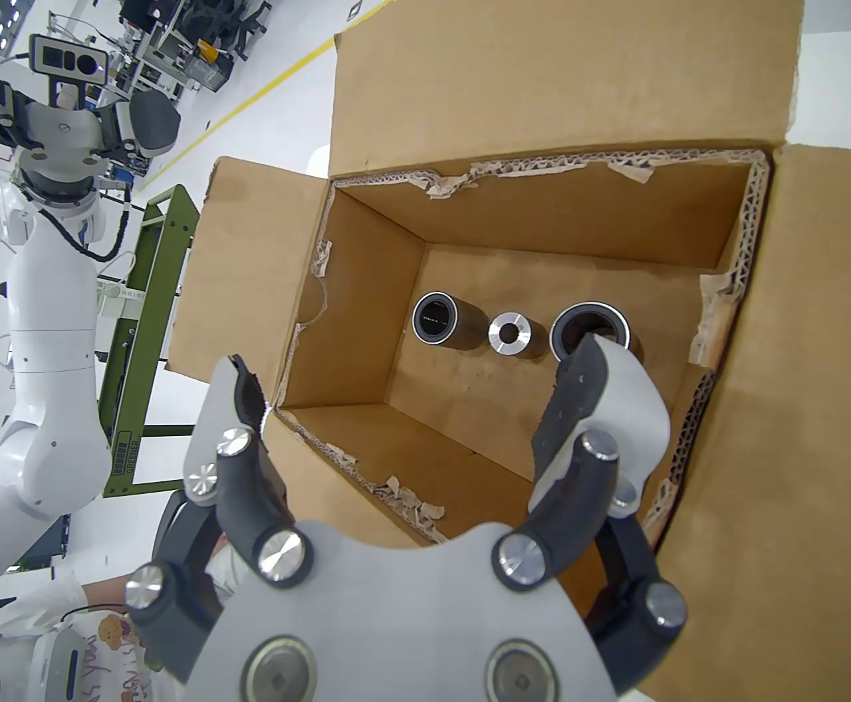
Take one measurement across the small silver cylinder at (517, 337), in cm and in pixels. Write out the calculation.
Physical size ≈ 3.9 cm
Edge pixels: (517, 312), (517, 357)
Size in the image = 357 - 312 = 45 px
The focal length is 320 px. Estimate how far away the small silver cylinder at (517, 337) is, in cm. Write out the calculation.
Distance = focal length * physical size / size in the image = 320 * 3.9 / 45 = 27.7 cm
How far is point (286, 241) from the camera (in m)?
0.299
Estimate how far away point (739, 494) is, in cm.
10.5
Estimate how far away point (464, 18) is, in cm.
18.6
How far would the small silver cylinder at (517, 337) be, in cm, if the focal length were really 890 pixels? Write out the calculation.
Distance = focal length * physical size / size in the image = 890 * 3.9 / 45 = 77.1 cm
